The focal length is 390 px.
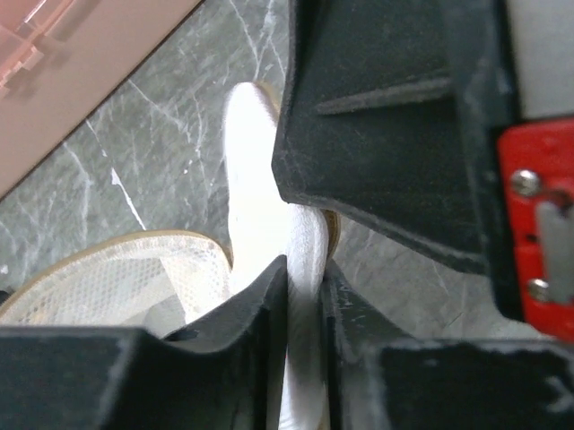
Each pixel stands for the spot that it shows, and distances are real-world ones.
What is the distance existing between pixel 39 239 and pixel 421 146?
498 millimetres

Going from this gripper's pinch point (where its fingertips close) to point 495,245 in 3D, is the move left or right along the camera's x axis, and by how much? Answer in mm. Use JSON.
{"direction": "right", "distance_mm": 18}

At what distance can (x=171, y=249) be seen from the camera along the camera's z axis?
0.973ft

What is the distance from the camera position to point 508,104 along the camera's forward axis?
4.0 cm

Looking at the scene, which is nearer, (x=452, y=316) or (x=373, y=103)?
(x=373, y=103)

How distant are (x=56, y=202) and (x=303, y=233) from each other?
1.414 ft

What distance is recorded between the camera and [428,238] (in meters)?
0.061

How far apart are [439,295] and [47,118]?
0.431 m

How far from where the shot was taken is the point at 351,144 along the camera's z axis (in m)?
0.080

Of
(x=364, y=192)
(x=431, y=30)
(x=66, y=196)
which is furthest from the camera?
(x=66, y=196)

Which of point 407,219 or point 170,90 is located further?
point 170,90

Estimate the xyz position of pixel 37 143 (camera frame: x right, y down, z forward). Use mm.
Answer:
(-276, -79, 454)

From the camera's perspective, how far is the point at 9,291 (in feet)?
1.511

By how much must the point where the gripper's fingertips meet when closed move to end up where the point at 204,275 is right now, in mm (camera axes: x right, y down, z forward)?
(-68, 26, 144)

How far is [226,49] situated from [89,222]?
0.236 m

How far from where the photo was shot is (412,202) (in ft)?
0.229

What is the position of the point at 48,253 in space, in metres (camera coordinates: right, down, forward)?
(-0.261, 0.043, 0.449)

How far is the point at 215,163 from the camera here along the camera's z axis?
0.384m

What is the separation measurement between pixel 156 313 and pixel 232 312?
0.255 meters

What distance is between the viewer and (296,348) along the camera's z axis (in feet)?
0.409

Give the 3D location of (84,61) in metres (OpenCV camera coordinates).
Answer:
(-0.200, -0.153, 0.403)

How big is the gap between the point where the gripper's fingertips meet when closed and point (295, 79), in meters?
0.080

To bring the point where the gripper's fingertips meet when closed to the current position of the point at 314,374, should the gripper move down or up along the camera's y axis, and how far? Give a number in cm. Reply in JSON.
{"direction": "down", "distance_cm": 3.4}

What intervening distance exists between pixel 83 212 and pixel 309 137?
1.369 feet

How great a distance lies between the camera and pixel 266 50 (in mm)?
389

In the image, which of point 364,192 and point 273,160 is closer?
point 364,192

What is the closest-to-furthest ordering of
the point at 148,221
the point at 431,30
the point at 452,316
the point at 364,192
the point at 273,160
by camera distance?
1. the point at 431,30
2. the point at 364,192
3. the point at 273,160
4. the point at 452,316
5. the point at 148,221
